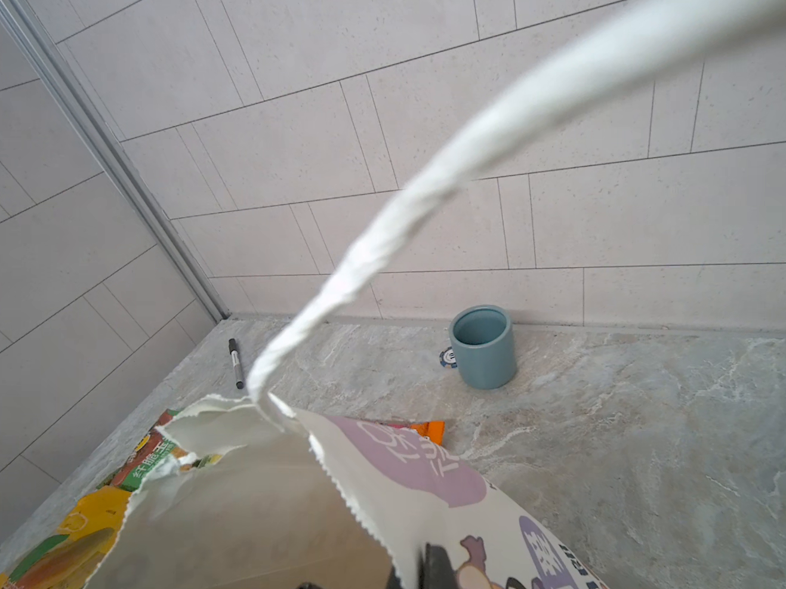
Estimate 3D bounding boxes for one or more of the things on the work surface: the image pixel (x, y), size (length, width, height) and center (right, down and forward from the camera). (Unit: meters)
1. blue mug: [481, 339]; [0.072, 0.071, 0.074]; [0.116, 0.070, 0.497] m

